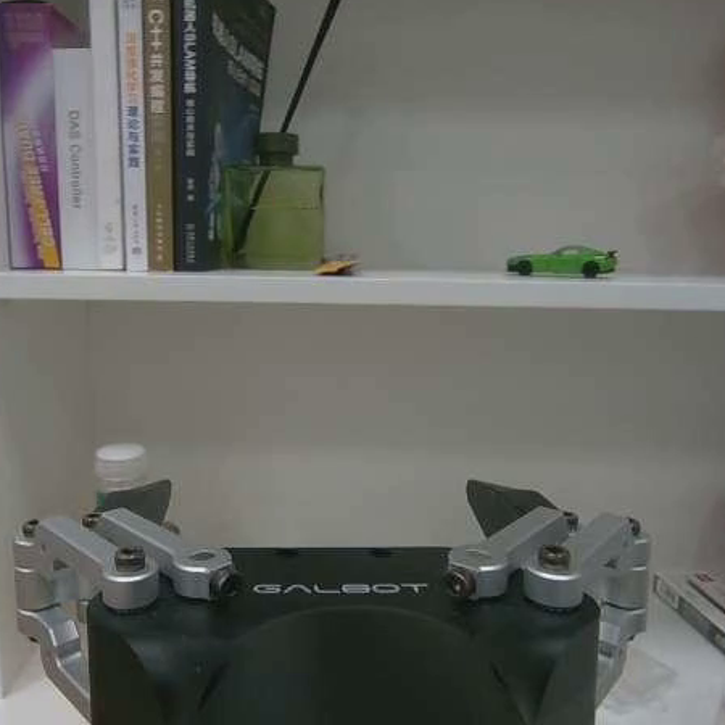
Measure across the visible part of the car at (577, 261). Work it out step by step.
Physical size ≈ 8.1 cm
Endpoints: (508, 259), (617, 263)
Size in the image = sqrt((617 - 508)^2 + (263 - 259)^2) = 109 px
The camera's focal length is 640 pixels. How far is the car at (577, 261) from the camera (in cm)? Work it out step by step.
Depth = focal length * physical size / size in the image = 640 * 8.1 / 109 = 47.6 cm
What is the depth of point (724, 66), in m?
0.628
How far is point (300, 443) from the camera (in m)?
0.713
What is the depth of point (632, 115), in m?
0.639
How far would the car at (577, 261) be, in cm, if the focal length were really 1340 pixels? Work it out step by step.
Depth = focal length * physical size / size in the image = 1340 * 8.1 / 109 = 99.6 cm
